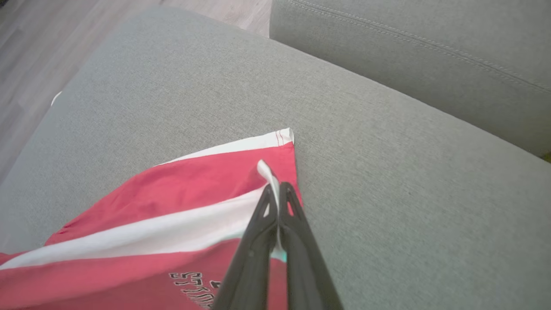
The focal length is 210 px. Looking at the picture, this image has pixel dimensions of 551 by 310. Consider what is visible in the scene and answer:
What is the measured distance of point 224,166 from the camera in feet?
0.79

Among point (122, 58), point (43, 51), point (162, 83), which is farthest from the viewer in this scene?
point (43, 51)

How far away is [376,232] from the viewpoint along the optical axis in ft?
0.66

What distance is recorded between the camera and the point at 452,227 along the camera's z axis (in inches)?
7.61

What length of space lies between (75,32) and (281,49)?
1445mm

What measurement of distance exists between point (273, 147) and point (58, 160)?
362 millimetres

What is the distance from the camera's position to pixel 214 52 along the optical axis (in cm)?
32.5

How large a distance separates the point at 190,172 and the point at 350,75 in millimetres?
235

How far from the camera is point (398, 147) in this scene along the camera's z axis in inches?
8.97

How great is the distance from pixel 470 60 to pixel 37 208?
2.259ft

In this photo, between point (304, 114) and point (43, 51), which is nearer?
point (304, 114)

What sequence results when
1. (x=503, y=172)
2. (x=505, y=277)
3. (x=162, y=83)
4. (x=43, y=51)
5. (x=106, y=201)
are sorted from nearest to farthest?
(x=505, y=277), (x=503, y=172), (x=106, y=201), (x=162, y=83), (x=43, y=51)

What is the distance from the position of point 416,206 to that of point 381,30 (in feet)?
0.92

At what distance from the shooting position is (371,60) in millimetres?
351

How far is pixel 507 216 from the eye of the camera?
0.19 m

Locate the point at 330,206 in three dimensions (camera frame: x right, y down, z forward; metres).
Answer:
(0.056, 0.035, 0.217)

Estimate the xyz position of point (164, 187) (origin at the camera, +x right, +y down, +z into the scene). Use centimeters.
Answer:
(-12.7, 1.8, 24.2)

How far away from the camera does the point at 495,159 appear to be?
0.690 ft

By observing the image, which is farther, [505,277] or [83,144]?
[83,144]

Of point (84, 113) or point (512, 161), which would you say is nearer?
point (512, 161)

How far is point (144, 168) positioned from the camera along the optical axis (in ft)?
0.92

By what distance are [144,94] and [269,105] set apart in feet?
0.66

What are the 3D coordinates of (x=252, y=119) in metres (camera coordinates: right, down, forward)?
(-0.029, -0.067, 0.268)
